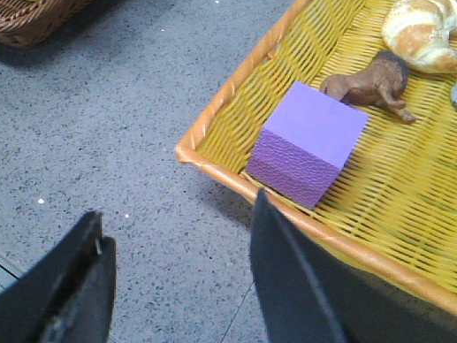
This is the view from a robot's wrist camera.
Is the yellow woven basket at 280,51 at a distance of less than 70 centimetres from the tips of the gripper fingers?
yes
